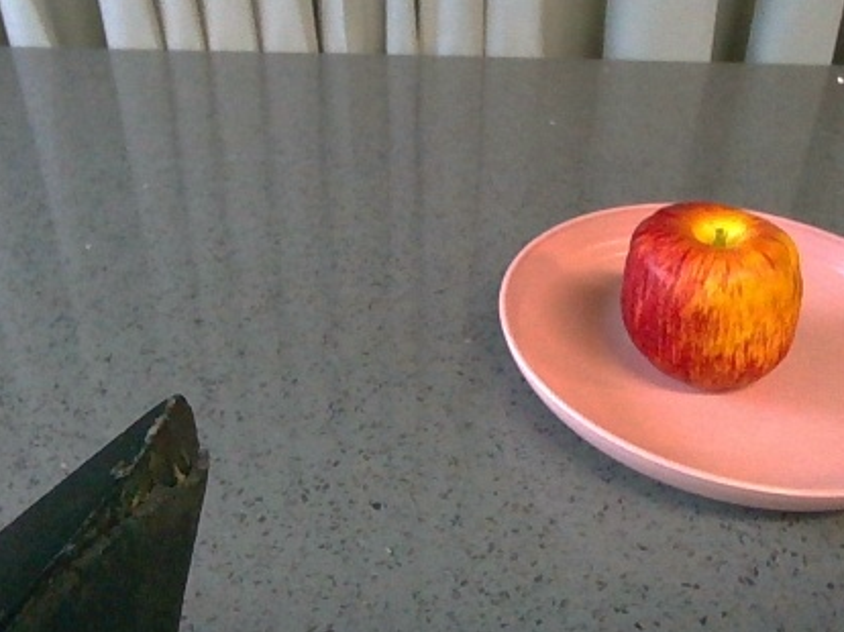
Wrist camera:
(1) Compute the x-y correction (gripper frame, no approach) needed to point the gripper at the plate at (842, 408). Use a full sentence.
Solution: Aligning the claw with the plate at (842, 408) in the end effector's frame takes 14.8 centimetres to the right and 15.2 centimetres down.
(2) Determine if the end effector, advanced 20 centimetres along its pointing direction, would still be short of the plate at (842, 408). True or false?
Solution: false
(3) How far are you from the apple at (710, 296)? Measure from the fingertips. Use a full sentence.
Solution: The distance from the fingertips to the apple at (710, 296) is 21.2 centimetres.
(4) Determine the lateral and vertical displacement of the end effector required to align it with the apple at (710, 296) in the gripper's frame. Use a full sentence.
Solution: The in-plane displacement from the gripper axis to the apple at (710, 296) amounts to 8.5 centimetres to the right and 9.8 centimetres down.
